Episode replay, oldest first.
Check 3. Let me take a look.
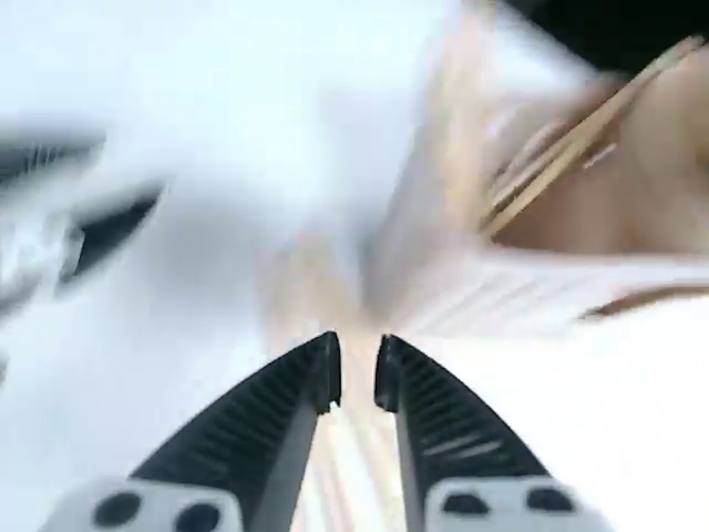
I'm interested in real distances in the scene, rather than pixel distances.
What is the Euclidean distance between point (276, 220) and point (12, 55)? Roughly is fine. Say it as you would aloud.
twenty-one centimetres

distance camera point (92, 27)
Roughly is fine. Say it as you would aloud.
thirty-four centimetres

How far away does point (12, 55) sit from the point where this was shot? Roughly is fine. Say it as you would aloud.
thirty-three centimetres

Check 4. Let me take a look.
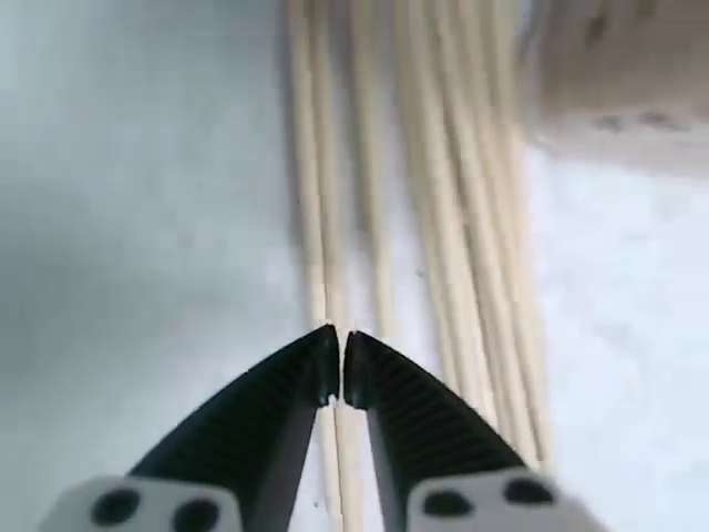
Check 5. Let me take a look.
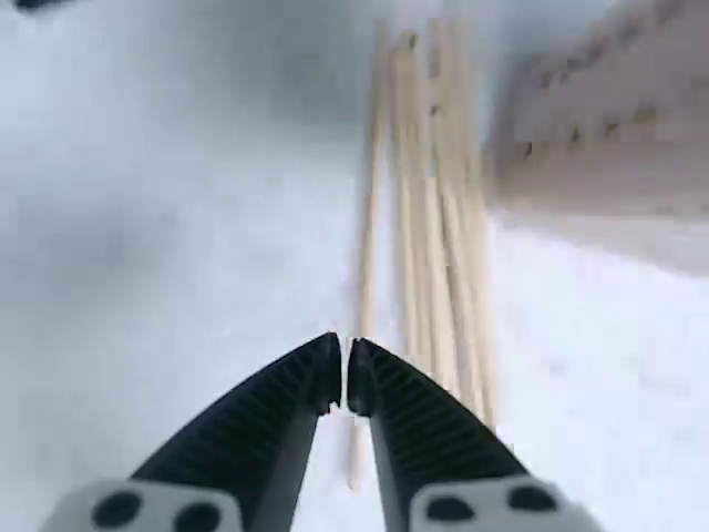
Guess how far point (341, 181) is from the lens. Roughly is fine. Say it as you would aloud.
twenty-one centimetres

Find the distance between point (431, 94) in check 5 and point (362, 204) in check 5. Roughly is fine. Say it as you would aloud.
five centimetres

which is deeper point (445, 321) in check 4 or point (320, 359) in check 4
point (445, 321) in check 4

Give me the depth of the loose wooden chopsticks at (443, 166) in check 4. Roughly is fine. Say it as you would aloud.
fourteen centimetres

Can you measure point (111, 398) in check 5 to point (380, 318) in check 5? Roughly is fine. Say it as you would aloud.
eleven centimetres

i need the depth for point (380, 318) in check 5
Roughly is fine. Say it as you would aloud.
twenty-one centimetres

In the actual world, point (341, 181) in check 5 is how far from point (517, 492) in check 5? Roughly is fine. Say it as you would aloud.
fifteen centimetres

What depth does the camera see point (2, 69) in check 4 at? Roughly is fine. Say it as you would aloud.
thirteen centimetres

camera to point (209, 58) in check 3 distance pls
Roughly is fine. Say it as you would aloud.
thirty-five centimetres

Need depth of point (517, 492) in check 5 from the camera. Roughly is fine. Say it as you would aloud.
eight centimetres

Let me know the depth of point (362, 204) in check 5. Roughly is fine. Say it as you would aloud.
twenty-one centimetres

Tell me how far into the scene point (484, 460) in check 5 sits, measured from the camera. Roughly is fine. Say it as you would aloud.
nine centimetres

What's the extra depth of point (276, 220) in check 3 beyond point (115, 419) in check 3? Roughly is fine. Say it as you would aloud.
five centimetres

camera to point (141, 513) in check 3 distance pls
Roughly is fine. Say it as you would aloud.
seven centimetres

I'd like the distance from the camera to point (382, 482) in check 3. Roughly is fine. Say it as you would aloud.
twenty-seven centimetres

